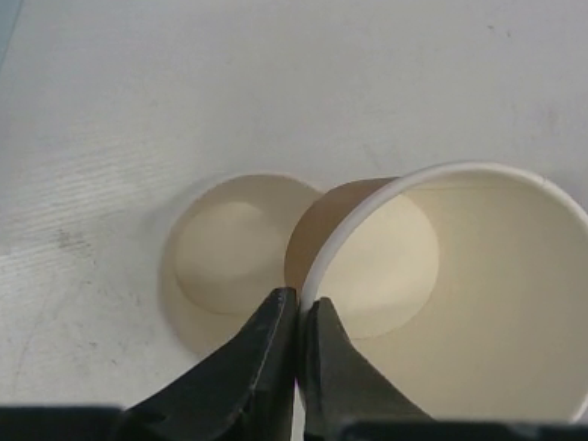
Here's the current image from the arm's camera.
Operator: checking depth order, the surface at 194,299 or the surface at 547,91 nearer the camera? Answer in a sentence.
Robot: The surface at 194,299 is closer to the camera.
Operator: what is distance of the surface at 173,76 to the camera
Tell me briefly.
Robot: 40.2 centimeters.
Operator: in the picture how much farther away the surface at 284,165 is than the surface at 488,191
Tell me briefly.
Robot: Around 24.8 centimeters, I think.
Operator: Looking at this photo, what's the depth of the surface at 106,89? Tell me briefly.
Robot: Somewhere near 39.0 centimeters.
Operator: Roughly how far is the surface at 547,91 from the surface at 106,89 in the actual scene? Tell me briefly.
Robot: 34.8 centimeters
